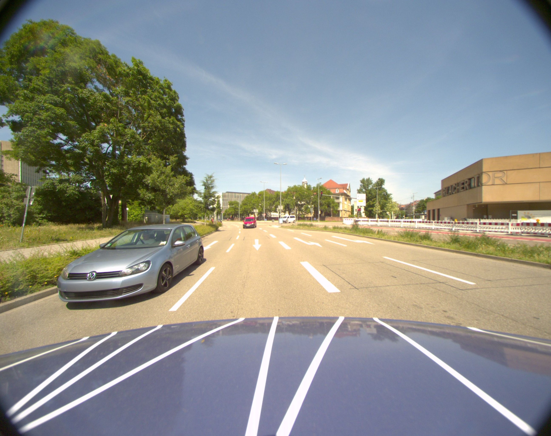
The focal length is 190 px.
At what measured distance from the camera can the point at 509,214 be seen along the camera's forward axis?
22.4m

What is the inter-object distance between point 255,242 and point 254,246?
1880mm

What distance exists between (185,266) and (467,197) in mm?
32331

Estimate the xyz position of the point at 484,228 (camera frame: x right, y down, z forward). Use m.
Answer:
(23.24, 0.89, 21.57)

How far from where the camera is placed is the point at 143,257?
424cm

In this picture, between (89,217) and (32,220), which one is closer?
(32,220)

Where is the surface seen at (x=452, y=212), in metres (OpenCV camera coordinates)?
(25.58, -1.13, 28.13)

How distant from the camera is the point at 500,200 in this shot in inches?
792

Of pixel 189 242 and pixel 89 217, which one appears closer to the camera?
pixel 189 242

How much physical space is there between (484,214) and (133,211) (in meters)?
67.9

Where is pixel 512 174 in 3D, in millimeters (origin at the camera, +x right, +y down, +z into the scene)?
(24027, -4646, 19696)

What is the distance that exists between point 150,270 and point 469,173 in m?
33.1

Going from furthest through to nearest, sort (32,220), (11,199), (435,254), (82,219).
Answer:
(82,219)
(32,220)
(11,199)
(435,254)

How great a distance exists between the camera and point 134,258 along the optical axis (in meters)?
4.19

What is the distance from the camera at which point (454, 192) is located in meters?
27.5

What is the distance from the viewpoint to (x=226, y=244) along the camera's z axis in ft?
41.7

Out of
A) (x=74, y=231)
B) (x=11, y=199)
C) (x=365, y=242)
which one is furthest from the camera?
(x=11, y=199)

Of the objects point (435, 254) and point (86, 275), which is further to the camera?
point (435, 254)

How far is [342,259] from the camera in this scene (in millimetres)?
7572

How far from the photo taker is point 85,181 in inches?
673

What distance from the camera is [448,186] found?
2972 centimetres

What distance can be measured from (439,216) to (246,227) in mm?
33757

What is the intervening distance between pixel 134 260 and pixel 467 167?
3398cm
